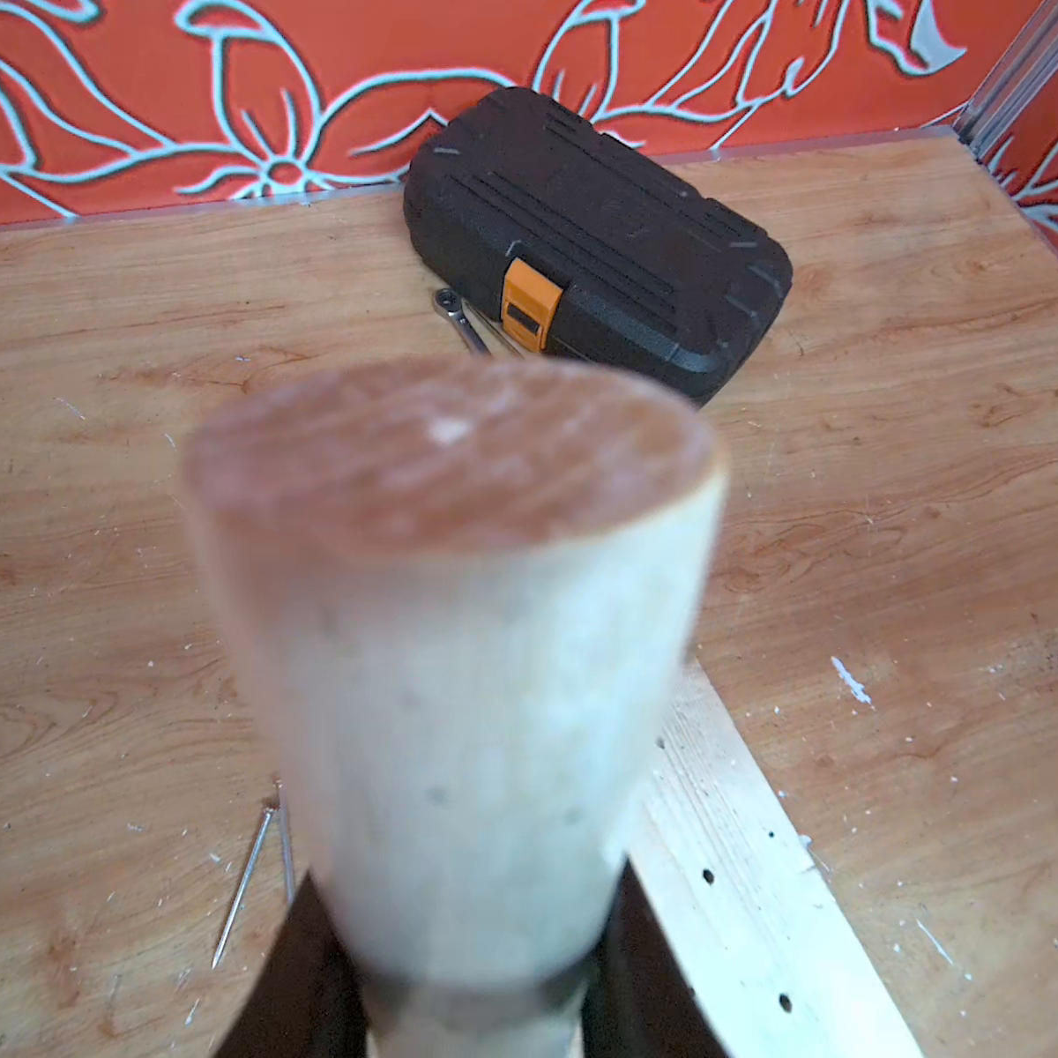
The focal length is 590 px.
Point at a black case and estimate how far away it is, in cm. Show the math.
Location: (674, 277)
Endpoints: (421, 146), (752, 350)
Span in the image = √((752 - 421)² + (350 - 146)²) = 389 px
Actual span ≈ 24.3 cm
Depth = focal length × actual span / span in the image = 590 × 24.3 / 389 = 36.9 cm
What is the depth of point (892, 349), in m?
0.45
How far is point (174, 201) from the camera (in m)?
0.44
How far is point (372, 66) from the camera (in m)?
0.41
